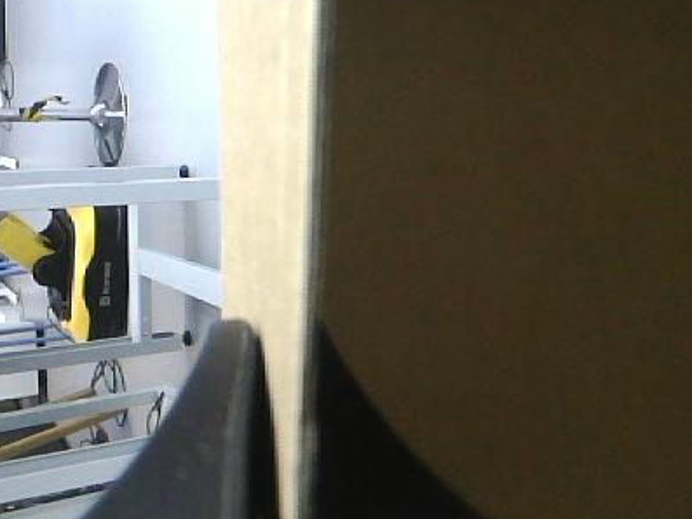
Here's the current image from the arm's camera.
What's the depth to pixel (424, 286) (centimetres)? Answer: 15.9 centimetres
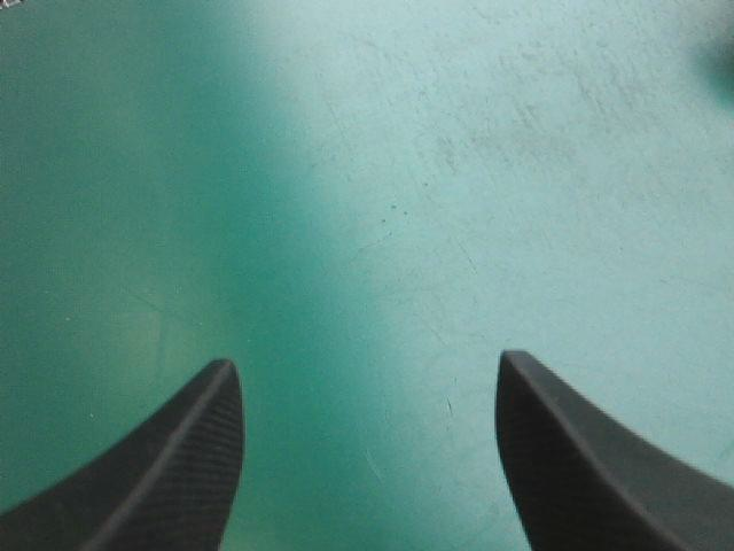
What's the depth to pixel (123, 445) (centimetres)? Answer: 8.3 centimetres
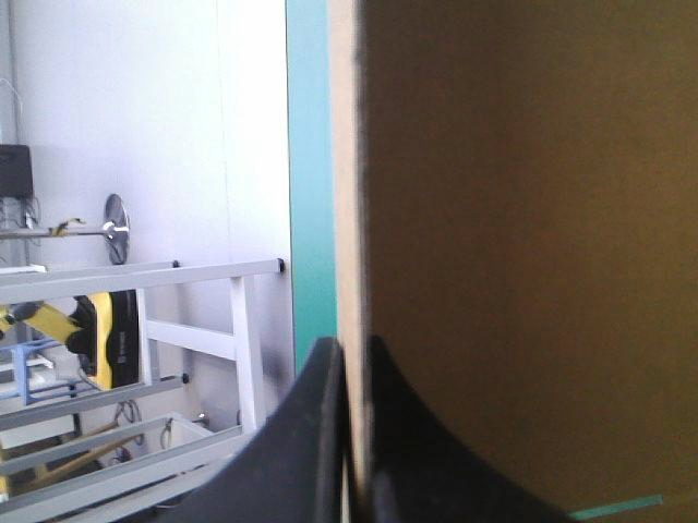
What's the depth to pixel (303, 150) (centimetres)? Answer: 47.9 centimetres
